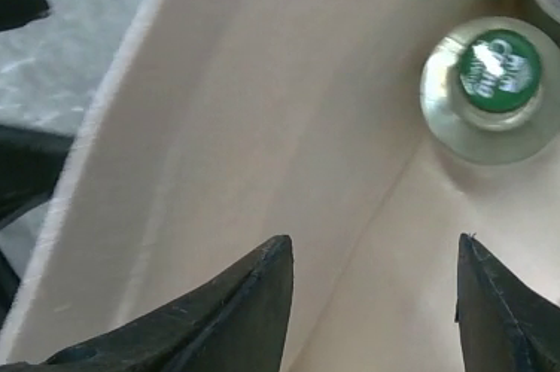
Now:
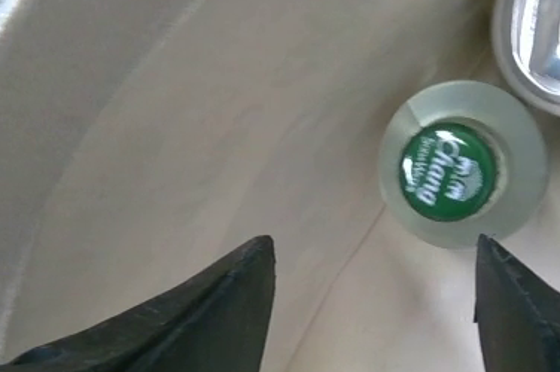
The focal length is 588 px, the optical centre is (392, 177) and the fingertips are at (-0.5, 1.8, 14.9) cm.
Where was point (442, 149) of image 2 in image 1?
[495, 50]
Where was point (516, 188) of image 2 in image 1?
[545, 106]
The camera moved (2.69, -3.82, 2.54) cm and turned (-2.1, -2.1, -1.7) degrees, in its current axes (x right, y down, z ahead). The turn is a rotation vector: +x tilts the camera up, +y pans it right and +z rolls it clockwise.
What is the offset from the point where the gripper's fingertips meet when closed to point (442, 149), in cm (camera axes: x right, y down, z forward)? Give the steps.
In image 1: (495, 50)
Lens distortion: small
With the camera's turn undone = (495, 50) rotated by (2.1, 2.1, 1.7) degrees = (522, 30)
Shift in y = 30 - 149 = -119 px
Pixels from centre = 30 - 177 = -147 px
Depth = (focal length * move down - pixels from centre * move ahead) / shift = (588 * (-3.82) - (-147) * 2.54) / (-119) = (-2246.16 - (-373.38)) / (-119) = -1872.78 / (-119) = 15.7 cm
Right of the camera = (x - centre x) * depth / focal length = (442 - 392) * 15.7 / 588 = 1.3 cm
Down from the camera = (y - centre y) * depth / focal length = (149 - 177) * 15.7 / 588 = -0.7 cm
From the fingertips = (right, down, depth) - fingertips = (1.3, -0.7, 15.7) - (-0.5, 1.8, 14.9) = (1.8, -2.5, 0.8) cm
Between the fingers? no
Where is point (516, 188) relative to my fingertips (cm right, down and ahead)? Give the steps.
In image 1: (545, 106)
Lens distortion: small
With the camera's turn undone = (545, 106) rotated by (2.1, 2.1, 1.7) degrees = (571, 88)
Shift in y = 88 - 188 = -100 px
Pixels from centre = 88 - 177 = -89 px
Depth = (focal length * move down - pixels from centre * move ahead) / shift = (588 * (-3.82) - (-89) * 2.54) / (-100) = (-2246.16 - (-226.06)) / (-100) = -2020.1 / (-100) = 20.2 cm
Right of the camera = (x - centre x) * depth / focal length = (516 - 392) * 20.2 / 588 = 4.3 cm
Down from the camera = (y - centre y) * depth / focal length = (188 - 177) * 20.2 / 588 = 0.4 cm
From the fingertips = (right, down, depth) - fingertips = (4.3, 0.4, 20.2) - (-0.5, 1.8, 14.9) = (4.8, -1.4, 5.3) cm
Between the fingers? no
